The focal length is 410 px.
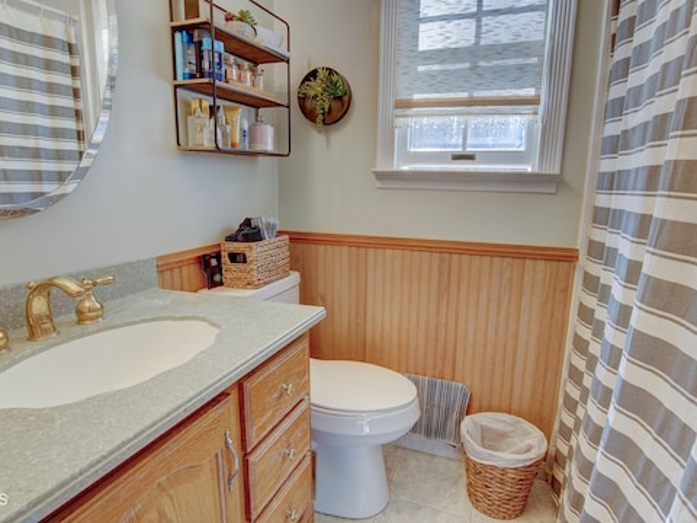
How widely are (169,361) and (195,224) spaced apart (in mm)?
616

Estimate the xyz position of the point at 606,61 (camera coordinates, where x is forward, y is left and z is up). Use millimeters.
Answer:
(1390, -877, 679)

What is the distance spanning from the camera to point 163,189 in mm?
1339

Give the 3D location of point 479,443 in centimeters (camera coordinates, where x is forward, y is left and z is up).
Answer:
(169, -54, -75)

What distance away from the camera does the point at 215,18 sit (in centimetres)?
138

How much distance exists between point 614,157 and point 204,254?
1408 millimetres

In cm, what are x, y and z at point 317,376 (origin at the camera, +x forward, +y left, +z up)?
(161, 12, -45)

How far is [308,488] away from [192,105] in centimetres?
128

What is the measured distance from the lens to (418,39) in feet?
5.43

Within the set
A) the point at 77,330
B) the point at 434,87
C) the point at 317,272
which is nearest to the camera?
the point at 77,330

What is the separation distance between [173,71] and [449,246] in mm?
1199

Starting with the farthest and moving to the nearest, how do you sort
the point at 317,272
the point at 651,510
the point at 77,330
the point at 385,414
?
the point at 317,272 → the point at 385,414 → the point at 77,330 → the point at 651,510

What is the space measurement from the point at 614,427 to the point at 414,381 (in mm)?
1020

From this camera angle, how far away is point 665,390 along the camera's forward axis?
30.6 inches

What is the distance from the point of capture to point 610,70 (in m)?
1.33

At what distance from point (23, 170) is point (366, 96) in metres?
1.26

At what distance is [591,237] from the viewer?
140 centimetres

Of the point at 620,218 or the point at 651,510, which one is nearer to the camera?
the point at 651,510

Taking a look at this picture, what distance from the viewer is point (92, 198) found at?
1.11m

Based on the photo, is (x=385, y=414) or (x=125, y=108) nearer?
(x=125, y=108)

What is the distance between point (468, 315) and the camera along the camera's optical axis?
1.75 metres

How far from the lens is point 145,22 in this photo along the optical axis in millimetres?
1217
